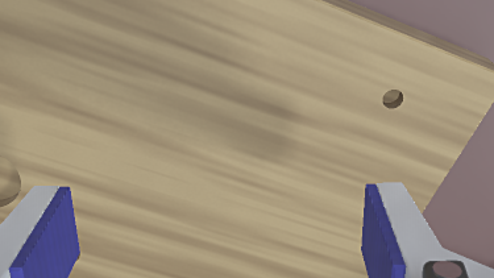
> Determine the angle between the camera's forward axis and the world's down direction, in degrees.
29°.
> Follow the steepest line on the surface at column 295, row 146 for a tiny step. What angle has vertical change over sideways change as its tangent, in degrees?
0°.
